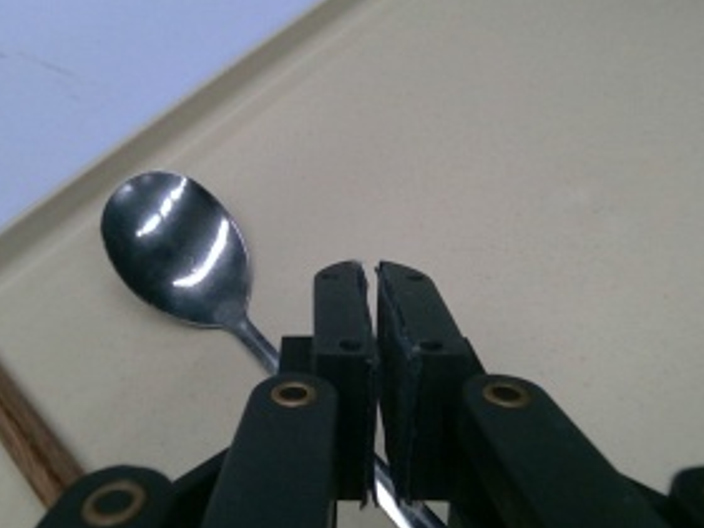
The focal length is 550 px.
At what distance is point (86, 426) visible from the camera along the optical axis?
13.6 cm

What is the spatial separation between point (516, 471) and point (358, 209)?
0.121 meters

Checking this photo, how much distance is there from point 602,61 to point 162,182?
16.1 centimetres

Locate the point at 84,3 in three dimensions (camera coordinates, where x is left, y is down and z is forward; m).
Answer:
(0.129, -0.126, 0.256)

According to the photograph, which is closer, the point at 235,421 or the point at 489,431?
the point at 489,431

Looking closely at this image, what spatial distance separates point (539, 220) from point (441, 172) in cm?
3.4

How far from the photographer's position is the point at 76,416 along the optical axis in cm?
13.8

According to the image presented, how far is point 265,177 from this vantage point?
0.182 m

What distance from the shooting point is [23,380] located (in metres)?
0.144

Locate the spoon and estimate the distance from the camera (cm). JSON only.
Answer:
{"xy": [179, 250], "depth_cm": 15.1}

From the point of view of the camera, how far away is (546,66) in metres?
0.205

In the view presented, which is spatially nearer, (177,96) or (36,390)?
(36,390)

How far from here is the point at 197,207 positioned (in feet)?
0.516

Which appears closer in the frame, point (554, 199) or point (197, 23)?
point (554, 199)

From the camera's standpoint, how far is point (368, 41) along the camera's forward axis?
221 mm

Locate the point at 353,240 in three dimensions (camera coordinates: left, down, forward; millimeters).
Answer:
(0, -7, 166)

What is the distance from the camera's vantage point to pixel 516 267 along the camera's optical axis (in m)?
0.157

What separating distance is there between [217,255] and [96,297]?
0.040 meters
